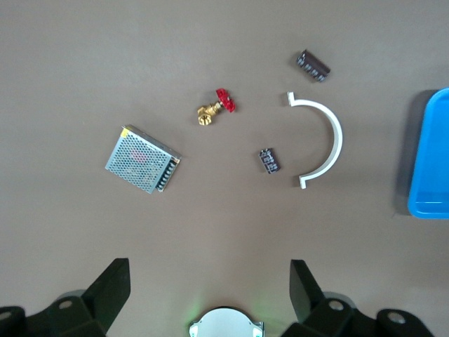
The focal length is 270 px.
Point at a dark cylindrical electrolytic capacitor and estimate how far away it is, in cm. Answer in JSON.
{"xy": [313, 64], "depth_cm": 49.6}
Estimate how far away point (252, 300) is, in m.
0.682
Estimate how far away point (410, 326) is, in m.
0.091
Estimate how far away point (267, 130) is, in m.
0.561
